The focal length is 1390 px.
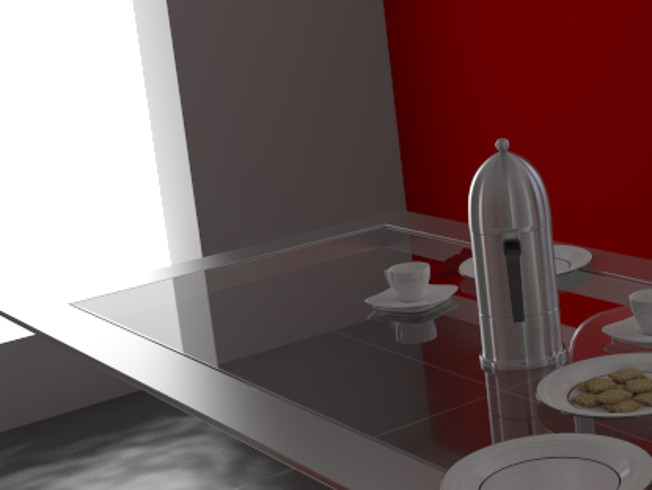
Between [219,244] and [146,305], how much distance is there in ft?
9.67

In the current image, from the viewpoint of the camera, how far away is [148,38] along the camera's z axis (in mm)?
5214

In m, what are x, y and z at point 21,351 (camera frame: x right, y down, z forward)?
(-1.02, 0.35, 4.93)

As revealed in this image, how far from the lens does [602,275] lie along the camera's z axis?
2.12 m

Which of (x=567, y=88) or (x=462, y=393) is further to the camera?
(x=567, y=88)

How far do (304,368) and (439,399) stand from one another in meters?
0.25

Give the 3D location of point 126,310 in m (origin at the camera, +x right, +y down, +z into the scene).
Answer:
(-0.31, 0.10, 2.29)

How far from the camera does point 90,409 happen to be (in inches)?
198

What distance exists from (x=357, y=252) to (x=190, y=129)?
8.99 feet

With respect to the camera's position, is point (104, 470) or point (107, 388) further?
point (107, 388)

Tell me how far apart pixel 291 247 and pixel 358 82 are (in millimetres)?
2951

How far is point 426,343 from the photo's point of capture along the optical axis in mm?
1904

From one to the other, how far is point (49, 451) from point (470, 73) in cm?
194

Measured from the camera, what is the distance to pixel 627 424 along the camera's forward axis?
152 centimetres

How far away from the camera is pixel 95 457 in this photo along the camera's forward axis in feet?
15.0

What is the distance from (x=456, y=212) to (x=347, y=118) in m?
0.57

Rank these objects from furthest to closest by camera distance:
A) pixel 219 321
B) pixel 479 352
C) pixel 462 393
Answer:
pixel 219 321 → pixel 479 352 → pixel 462 393

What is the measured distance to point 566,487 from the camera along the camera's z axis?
1375mm

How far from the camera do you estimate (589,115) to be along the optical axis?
453cm

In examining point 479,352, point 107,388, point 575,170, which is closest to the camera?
point 479,352

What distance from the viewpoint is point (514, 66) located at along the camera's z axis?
4.83 m

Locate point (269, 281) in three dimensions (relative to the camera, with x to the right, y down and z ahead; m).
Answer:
(-0.09, 0.06, 2.35)

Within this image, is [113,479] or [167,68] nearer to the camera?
[113,479]
